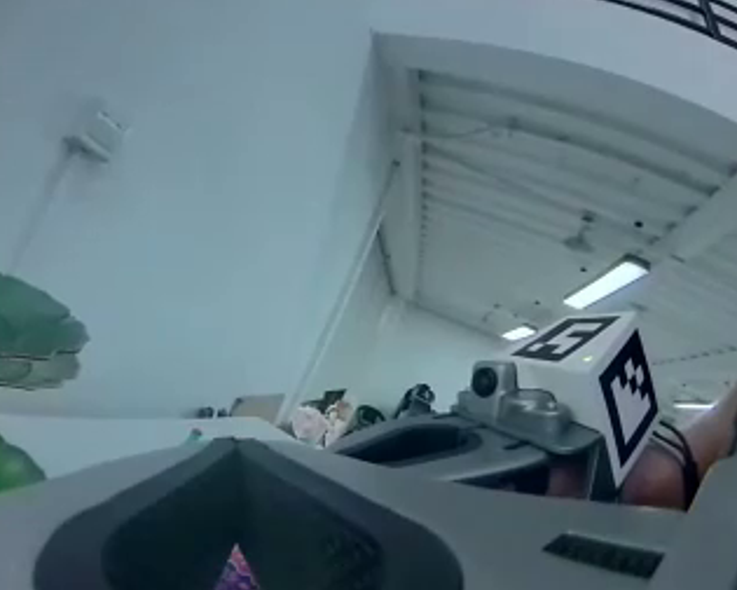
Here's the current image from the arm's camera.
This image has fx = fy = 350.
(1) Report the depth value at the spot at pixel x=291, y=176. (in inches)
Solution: The spot at pixel x=291, y=176 sits about 45.3 in away.
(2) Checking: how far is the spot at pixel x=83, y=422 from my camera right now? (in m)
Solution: 0.487 m from the camera.
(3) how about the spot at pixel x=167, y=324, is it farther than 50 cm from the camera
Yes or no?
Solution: yes
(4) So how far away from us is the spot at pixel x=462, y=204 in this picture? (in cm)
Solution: I'd estimate 316.0 cm.
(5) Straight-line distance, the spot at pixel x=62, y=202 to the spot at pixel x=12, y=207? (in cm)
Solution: roughly 8.9 cm
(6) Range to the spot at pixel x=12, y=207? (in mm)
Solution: Roughly 335 mm.
